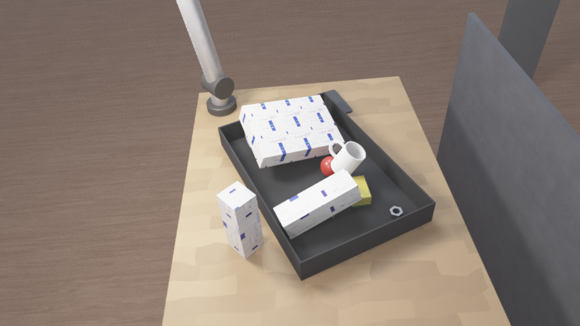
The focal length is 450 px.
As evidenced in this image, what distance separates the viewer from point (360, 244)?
112.5cm

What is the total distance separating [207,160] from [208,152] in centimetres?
3.5

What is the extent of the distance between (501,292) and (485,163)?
0.44 meters

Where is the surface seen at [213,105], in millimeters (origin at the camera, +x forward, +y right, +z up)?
(1624, -280, 209)

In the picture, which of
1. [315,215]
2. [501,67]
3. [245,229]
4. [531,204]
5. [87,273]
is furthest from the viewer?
[87,273]

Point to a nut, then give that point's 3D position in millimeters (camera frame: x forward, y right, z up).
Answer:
(397, 210), at (1240, 298, -132)

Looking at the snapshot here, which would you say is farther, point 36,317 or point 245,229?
point 36,317

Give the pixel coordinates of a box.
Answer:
(241, 218)

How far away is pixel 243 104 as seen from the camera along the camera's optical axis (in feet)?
5.51

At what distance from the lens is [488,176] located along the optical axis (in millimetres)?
1559

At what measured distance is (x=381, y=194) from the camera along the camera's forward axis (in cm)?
129.9

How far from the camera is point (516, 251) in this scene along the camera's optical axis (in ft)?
4.61

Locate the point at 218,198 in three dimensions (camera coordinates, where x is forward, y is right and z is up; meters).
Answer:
(1.071, -0.172, -0.085)

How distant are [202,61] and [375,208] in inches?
29.39

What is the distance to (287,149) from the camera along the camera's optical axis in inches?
52.12

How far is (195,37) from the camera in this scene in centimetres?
141.9

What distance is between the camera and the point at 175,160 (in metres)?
2.89

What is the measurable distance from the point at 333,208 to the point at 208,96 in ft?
2.62

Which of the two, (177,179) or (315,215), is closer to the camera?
(315,215)
